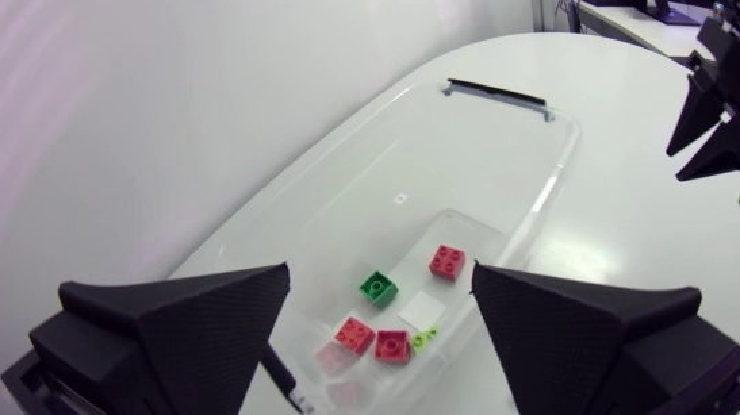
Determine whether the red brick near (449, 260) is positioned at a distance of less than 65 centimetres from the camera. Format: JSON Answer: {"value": true}
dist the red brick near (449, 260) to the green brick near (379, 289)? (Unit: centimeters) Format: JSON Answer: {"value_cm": 8.6}
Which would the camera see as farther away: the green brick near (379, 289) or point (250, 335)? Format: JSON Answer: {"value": "green brick near (379, 289)"}
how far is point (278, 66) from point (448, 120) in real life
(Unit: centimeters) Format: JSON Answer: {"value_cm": 36.9}
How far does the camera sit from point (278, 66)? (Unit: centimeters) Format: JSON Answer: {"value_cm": 51.6}
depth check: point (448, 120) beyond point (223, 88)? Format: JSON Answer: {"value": false}
